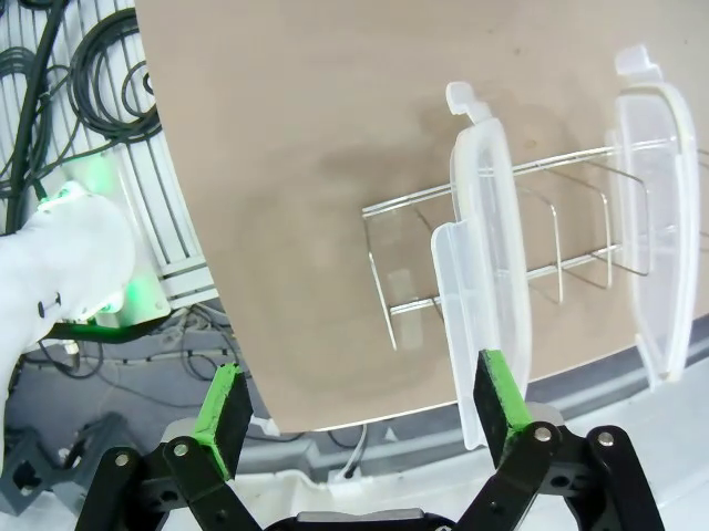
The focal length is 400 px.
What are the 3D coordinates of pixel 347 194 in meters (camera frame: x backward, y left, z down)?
(-0.313, 0.006, -0.062)

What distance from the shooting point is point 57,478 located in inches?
48.64

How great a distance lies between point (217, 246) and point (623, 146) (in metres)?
0.36

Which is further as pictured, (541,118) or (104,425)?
(104,425)

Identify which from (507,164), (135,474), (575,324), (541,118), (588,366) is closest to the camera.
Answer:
(135,474)

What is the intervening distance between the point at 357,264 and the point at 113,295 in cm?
34.1

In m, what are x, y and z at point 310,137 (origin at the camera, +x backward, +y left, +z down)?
(-0.298, 0.034, -0.104)

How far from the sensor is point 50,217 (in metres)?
0.37

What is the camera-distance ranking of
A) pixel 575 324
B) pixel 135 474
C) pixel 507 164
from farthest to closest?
pixel 575 324 > pixel 507 164 > pixel 135 474

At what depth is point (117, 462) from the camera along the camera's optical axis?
8.2cm

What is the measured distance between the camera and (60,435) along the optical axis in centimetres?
153.4

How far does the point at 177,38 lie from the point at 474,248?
0.28 m

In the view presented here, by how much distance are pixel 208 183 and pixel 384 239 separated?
15.1cm

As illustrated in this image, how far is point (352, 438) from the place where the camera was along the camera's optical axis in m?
1.45

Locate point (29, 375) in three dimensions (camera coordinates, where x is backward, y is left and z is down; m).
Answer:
(-1.463, 1.585, 0.499)

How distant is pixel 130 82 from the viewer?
39.7 centimetres

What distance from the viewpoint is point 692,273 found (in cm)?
15.8

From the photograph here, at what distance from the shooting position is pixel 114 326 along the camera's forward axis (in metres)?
0.50

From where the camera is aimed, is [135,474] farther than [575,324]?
No

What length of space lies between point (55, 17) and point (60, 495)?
1826mm

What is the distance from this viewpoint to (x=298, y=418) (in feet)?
1.25

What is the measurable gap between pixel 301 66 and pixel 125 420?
5.679 ft

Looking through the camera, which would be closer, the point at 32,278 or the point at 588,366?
the point at 32,278
